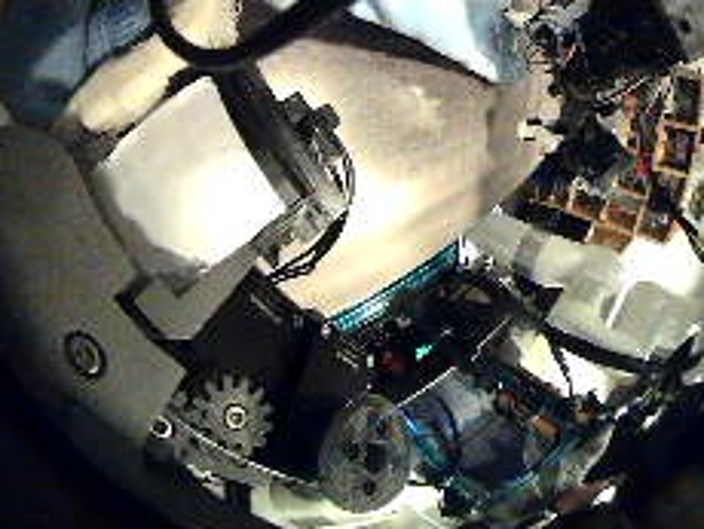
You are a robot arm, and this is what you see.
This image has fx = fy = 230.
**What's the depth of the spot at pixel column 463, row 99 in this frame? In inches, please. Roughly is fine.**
Maybe 8 inches.

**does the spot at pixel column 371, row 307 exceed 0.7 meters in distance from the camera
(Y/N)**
N

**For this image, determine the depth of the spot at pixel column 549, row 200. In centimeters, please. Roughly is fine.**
The camera is 189 centimeters from the spot at pixel column 549, row 200.

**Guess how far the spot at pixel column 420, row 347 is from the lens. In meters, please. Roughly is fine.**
I'd say 0.55 meters.

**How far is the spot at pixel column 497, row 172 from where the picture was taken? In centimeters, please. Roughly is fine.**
Estimated at 29 centimeters.

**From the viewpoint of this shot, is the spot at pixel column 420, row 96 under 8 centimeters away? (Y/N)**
N

